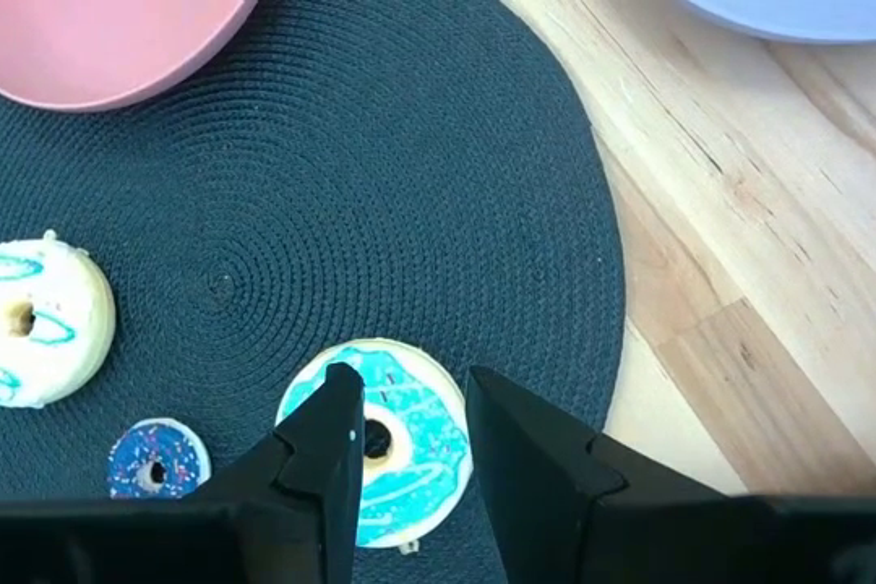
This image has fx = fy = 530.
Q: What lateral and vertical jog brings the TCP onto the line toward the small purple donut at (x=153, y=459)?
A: I'd say 4.3 in to the left and 4.0 in down.
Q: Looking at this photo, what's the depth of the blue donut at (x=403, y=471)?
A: About 8.1 in.
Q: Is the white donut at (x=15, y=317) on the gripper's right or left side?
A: Should be left.
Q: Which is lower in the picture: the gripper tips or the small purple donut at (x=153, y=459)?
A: The small purple donut at (x=153, y=459) is lower in the picture.
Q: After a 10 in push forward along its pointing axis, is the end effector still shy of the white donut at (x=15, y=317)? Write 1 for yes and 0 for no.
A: 0
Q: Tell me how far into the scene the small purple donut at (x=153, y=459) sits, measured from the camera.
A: 9.6 in.
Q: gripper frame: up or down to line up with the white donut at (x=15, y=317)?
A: For pointing at the white donut at (x=15, y=317), the required vertical shift in the end effector's frame is down.
